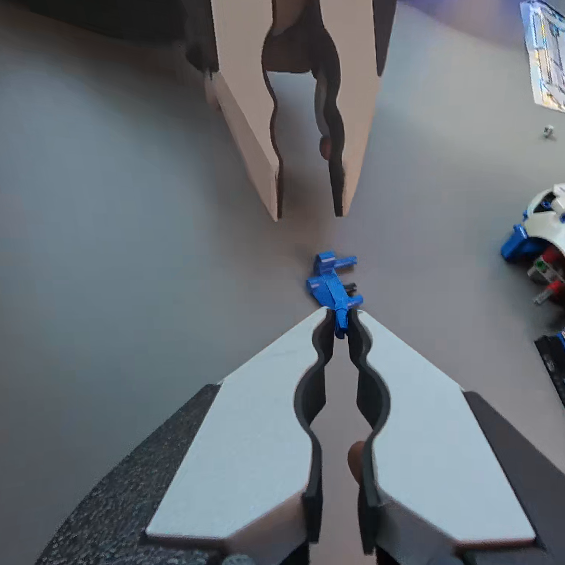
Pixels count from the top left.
Input: Give the depth of the surface at (453, 25) relative to the camera. Answer in centimeters. Return JSON.
Output: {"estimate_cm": 38.4}
Input: What is the distance between the camera and the surface at (209, 342)? Answer in centimeters. Return JSON.
Output: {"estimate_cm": 19.3}
Input: Now determine: the surface at (238, 161) or the surface at (394, 87), which is farther from the camera? Return JSON.
Output: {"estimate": "surface at (394, 87)"}
Input: Depth of the surface at (102, 58) from the viewer? Answer in centimeters. Return JSON.
Output: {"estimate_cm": 29.4}
Input: Please report the distance between the lens and the surface at (471, 101). Answer in centimeters. Return JSON.
Output: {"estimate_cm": 32.5}
Input: please estimate depth for the surface at (485, 127)
Answer in centimeters. Return JSON.
Output: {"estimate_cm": 31.0}
Input: How far apart, point to point, are the surface at (102, 58) and the surface at (238, 161)? Answer in centimeters. Return JSON.
Output: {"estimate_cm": 11.0}
